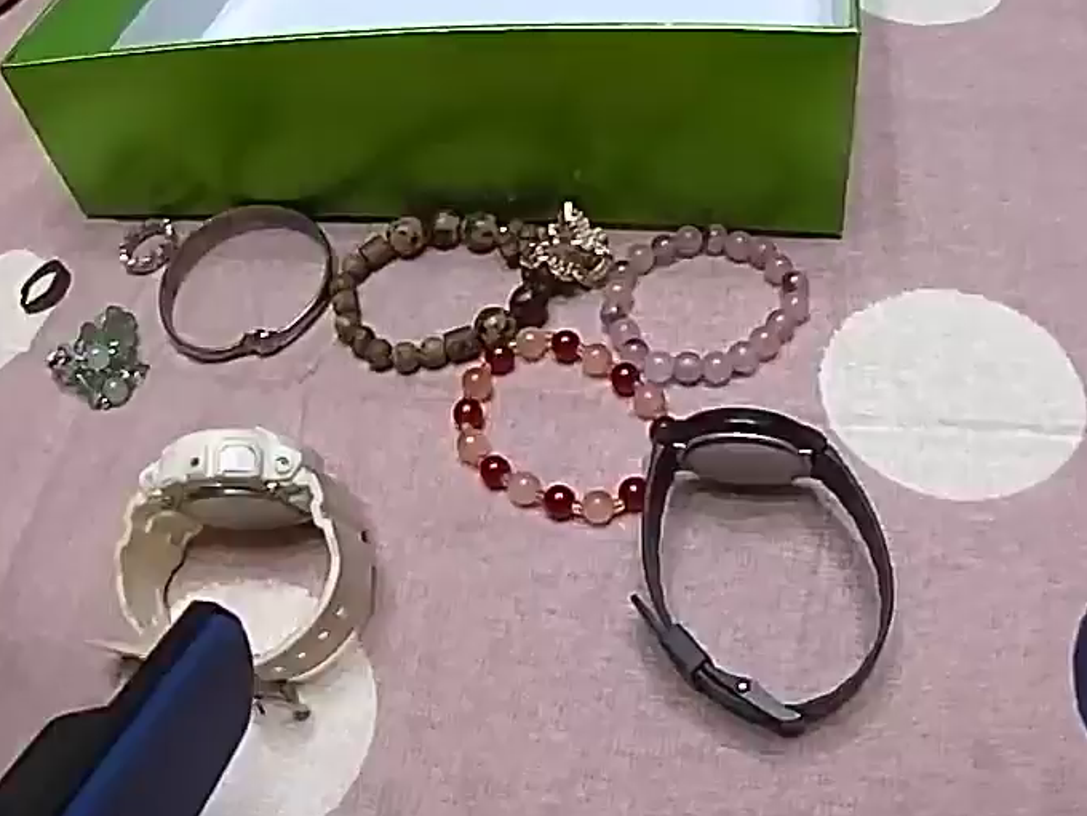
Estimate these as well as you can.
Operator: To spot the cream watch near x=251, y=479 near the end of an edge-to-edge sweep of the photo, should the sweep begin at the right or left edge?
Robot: right
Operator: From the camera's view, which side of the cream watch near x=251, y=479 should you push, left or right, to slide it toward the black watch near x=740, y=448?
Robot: left
